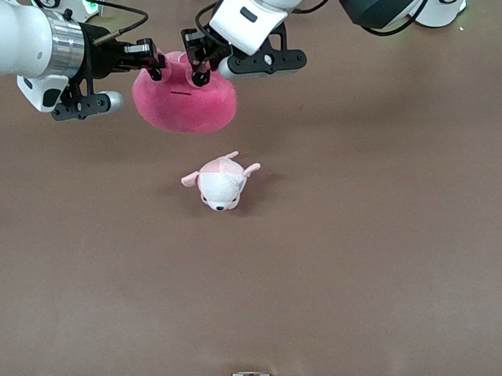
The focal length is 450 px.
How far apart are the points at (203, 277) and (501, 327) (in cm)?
67.2
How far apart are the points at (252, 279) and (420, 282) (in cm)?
38.5
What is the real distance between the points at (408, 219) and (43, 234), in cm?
88.0
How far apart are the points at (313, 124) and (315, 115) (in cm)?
2.7
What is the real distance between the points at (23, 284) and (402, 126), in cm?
100.5
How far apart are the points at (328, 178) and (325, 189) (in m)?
0.029
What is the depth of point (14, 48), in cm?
49.1
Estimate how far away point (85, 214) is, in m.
1.104
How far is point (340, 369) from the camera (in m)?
0.969
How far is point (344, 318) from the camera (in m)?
1.007
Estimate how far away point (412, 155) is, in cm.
114.2
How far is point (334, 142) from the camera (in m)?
1.158
